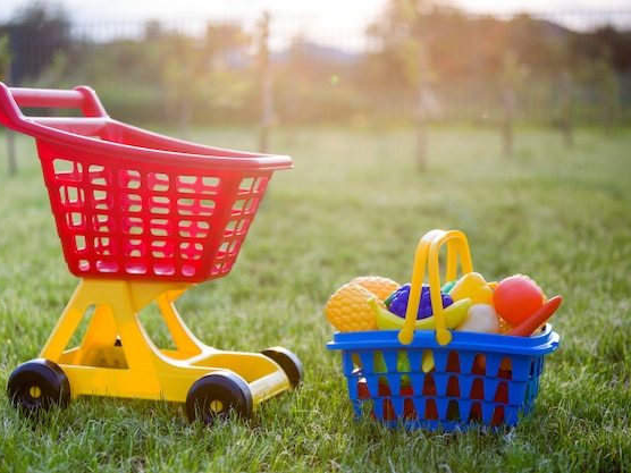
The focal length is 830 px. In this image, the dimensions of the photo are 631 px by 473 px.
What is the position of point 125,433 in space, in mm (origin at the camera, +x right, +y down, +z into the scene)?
(-547, 568, 2380)

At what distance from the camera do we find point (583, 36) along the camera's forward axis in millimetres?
24411

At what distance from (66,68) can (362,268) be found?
16.2 meters

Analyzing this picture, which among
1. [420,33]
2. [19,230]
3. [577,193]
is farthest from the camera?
[420,33]

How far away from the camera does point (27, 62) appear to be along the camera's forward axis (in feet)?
60.9

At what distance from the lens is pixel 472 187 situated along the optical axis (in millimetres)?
8724

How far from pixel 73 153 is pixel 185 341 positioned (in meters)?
0.81

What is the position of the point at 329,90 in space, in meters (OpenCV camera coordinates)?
(0.35, -3.62, 20.52)

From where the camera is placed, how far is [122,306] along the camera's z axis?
265 cm

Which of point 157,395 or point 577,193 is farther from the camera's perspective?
point 577,193

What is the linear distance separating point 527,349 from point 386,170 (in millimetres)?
8362

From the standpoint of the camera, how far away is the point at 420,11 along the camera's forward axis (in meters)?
11.7

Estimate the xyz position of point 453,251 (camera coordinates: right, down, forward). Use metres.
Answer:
(0.48, 0.05, 2.87)

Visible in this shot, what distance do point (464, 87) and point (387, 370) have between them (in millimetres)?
18142

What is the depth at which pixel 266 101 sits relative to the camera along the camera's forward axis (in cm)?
804

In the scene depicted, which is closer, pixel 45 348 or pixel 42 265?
pixel 45 348

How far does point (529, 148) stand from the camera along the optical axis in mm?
13951

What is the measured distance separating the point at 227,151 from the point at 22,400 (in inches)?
41.6

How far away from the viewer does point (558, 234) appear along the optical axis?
5.93 meters

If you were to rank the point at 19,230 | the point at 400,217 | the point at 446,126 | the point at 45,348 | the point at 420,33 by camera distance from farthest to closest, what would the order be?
the point at 446,126, the point at 420,33, the point at 400,217, the point at 19,230, the point at 45,348

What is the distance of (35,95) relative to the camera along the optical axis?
275 cm

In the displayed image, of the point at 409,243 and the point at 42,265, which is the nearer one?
the point at 42,265

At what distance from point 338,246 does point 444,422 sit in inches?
128
